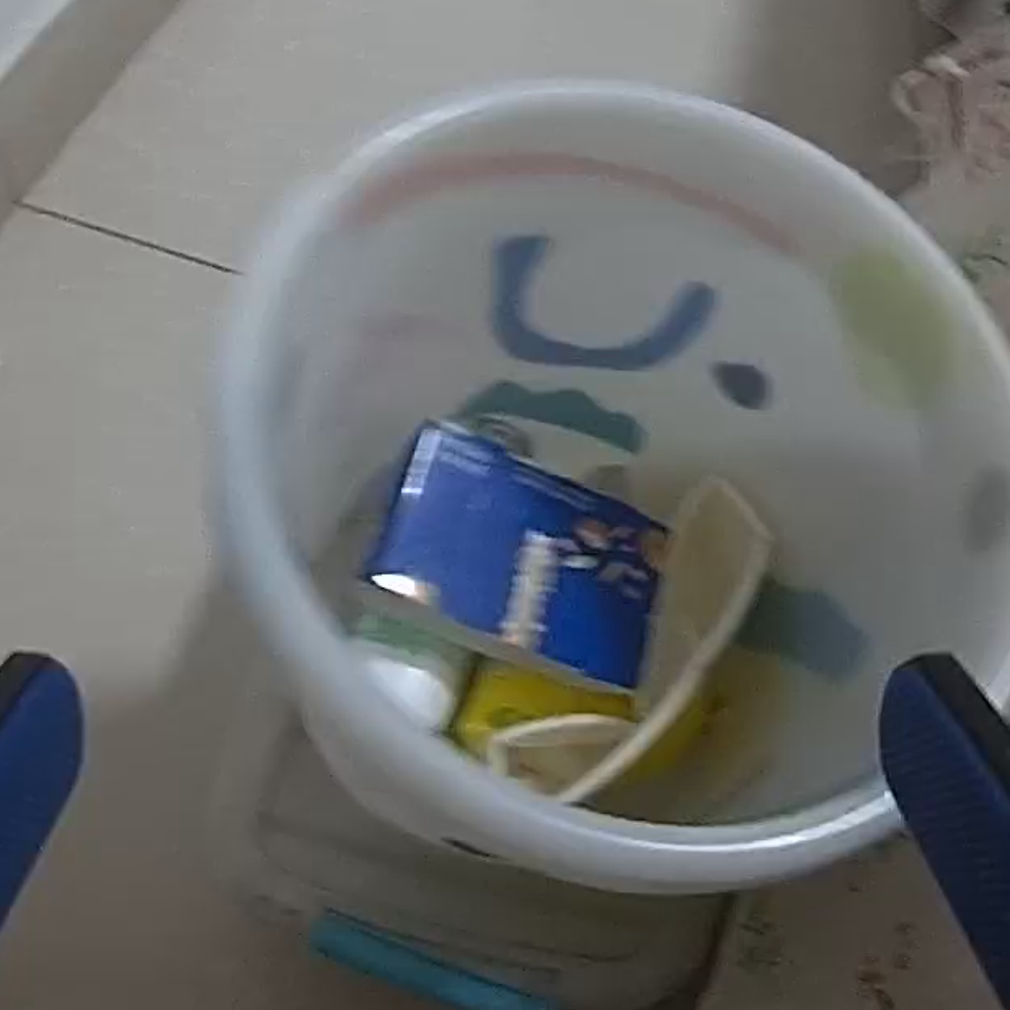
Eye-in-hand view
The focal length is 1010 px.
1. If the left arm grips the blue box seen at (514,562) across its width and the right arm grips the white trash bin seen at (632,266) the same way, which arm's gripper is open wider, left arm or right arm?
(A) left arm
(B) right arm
B
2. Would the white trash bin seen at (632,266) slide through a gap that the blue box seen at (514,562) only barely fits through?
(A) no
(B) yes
A
